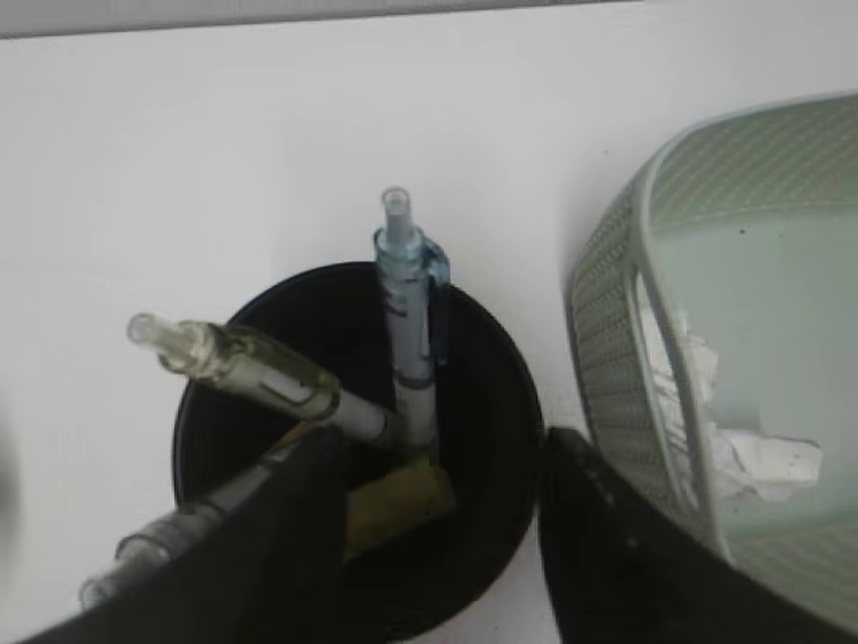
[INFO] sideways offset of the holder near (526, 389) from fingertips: 2 centimeters to the right
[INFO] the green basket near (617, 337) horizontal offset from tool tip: 6 centimeters to the right
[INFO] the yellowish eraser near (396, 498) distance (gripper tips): 7 centimeters
